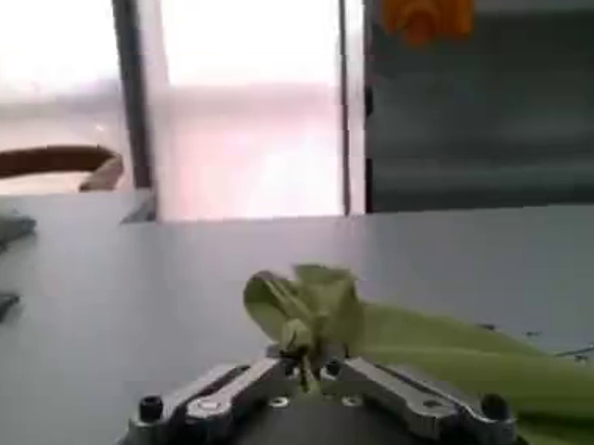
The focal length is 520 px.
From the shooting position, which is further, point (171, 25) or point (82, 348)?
point (171, 25)

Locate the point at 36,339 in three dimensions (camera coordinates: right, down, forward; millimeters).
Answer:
(-185, 83, 358)

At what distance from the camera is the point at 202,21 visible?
5.392 ft

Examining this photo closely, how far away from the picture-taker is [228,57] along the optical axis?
1.668 metres

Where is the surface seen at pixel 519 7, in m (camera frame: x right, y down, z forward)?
(0.457, -0.444, 1.081)

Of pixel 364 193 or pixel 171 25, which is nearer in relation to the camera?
pixel 364 193

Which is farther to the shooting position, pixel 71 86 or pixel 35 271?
pixel 71 86

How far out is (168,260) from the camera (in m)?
0.501

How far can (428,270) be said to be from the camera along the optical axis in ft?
1.479

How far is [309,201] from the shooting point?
177.0 centimetres

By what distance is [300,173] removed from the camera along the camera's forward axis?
1748 mm

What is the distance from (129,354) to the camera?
13.07 inches

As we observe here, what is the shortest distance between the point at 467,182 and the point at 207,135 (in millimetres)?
923

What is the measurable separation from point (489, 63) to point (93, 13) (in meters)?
1.247

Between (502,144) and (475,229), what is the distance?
3.156 ft

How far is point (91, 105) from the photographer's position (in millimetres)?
1751

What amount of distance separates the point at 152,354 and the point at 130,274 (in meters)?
0.154
